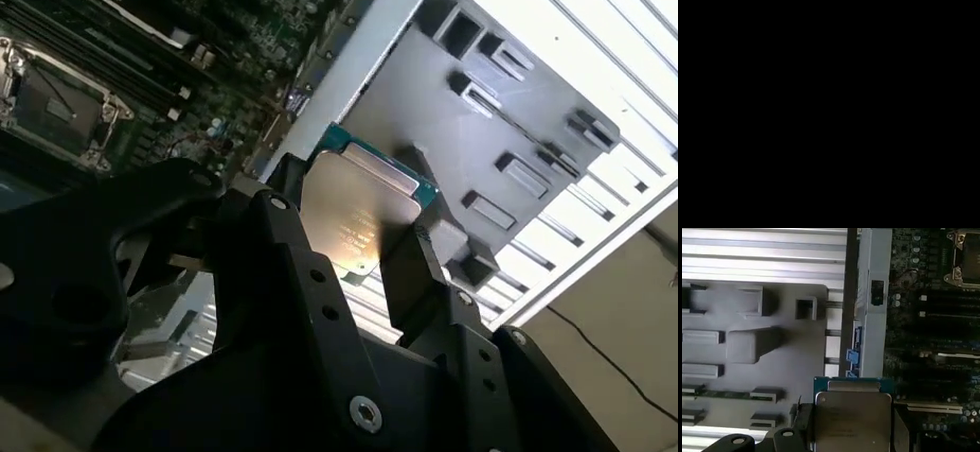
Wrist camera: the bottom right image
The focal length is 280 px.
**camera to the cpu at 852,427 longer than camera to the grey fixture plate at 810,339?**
no

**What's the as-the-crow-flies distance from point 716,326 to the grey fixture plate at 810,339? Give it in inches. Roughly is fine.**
Around 5 inches, point to point.

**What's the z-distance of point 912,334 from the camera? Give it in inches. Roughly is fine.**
The depth is 15 inches.

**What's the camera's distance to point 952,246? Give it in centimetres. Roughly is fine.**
Approximately 36 centimetres.

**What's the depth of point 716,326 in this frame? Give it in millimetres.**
Estimated at 391 millimetres.

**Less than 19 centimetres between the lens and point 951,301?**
no

